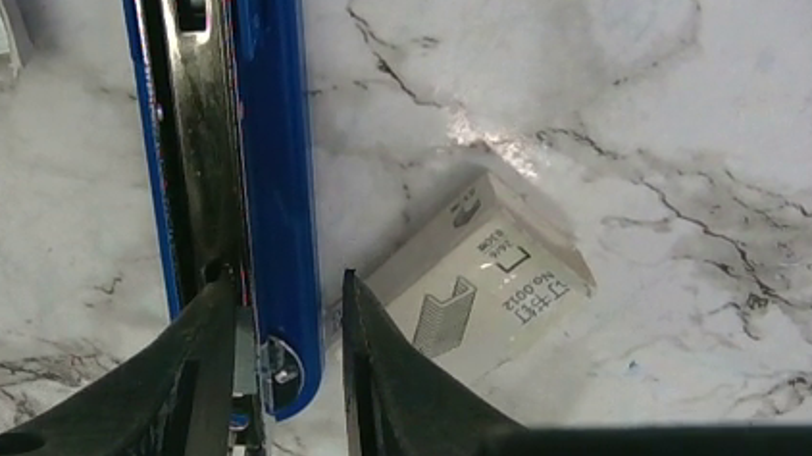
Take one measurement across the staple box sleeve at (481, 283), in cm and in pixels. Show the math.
Real size ≈ 3.5 cm
Opposite edges: (426, 223), (535, 341)
Apparent size = √((535 - 426)² + (341 - 223)²) = 161 px
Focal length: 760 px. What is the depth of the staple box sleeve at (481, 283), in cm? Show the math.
Distance = focal length × real size / apparent size = 760 × 3.5 / 161 = 16.5 cm
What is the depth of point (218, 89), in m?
0.139
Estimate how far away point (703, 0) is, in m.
0.147
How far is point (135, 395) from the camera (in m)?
0.090
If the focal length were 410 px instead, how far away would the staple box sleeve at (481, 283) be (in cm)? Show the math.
Distance = focal length × real size / apparent size = 410 × 3.5 / 161 = 8.9 cm
